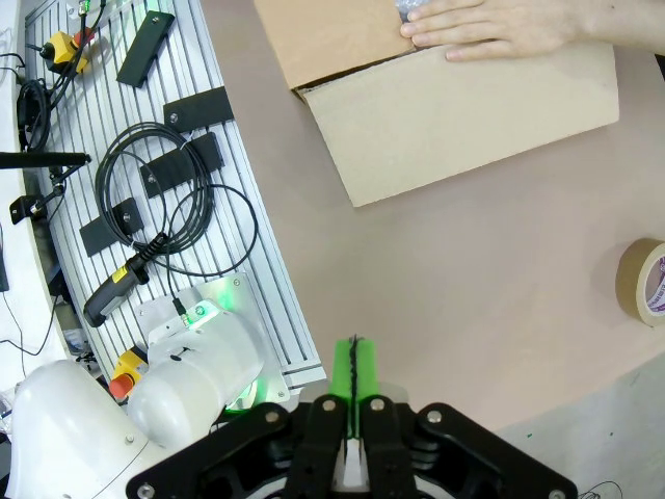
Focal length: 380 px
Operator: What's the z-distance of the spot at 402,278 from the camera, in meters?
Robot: 0.421 meters.
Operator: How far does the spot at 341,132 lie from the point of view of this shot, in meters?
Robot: Roughly 0.301 meters.
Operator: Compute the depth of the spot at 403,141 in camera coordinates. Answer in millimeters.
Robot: It's about 298 millimeters away.
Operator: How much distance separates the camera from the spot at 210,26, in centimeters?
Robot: Approximately 39.0 centimeters.
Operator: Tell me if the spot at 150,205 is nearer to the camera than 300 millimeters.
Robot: No.
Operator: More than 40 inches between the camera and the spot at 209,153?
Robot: No.
